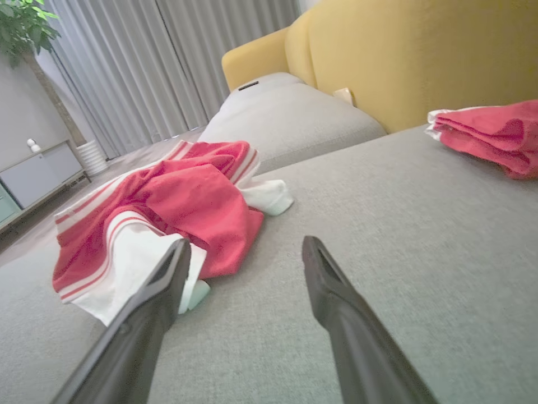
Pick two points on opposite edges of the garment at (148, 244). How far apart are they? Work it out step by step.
Actual size ≈ 22.1 cm
Endpoints: (63, 300), (251, 178)
Apparent size = √((251 - 63)² + (300 - 178)²) = 224 px
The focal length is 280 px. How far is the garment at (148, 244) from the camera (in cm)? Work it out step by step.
Depth = focal length × actual size / apparent size = 280 × 22.1 / 224 = 27.6 cm
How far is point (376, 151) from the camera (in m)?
0.39
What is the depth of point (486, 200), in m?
0.23
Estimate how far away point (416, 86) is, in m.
0.53
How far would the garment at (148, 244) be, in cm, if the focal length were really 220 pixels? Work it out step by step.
Depth = focal length × actual size / apparent size = 220 × 22.1 / 224 = 21.7 cm
